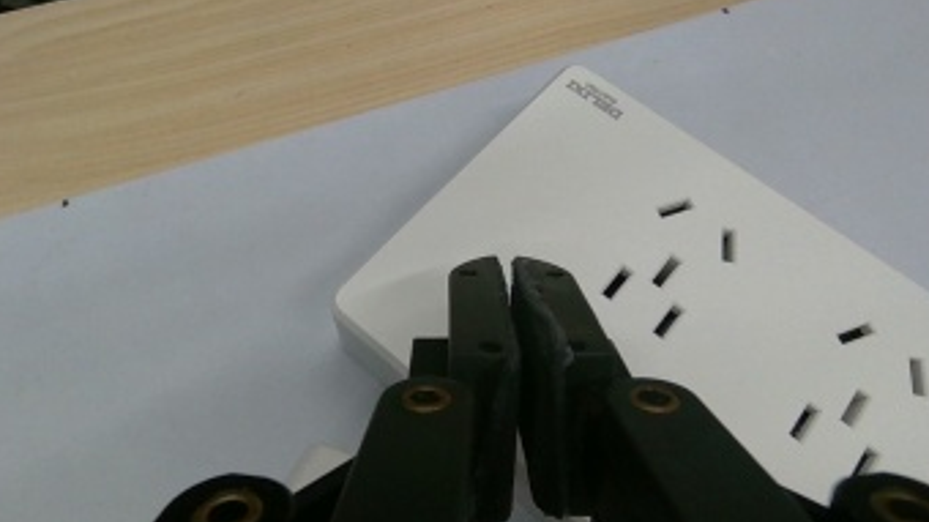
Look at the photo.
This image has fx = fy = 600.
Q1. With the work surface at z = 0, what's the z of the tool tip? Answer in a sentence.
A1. I'd estimate 26 mm.

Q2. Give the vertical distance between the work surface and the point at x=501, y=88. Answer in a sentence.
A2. Its height is 0 mm.

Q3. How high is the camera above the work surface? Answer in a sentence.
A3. It's 134 mm up.

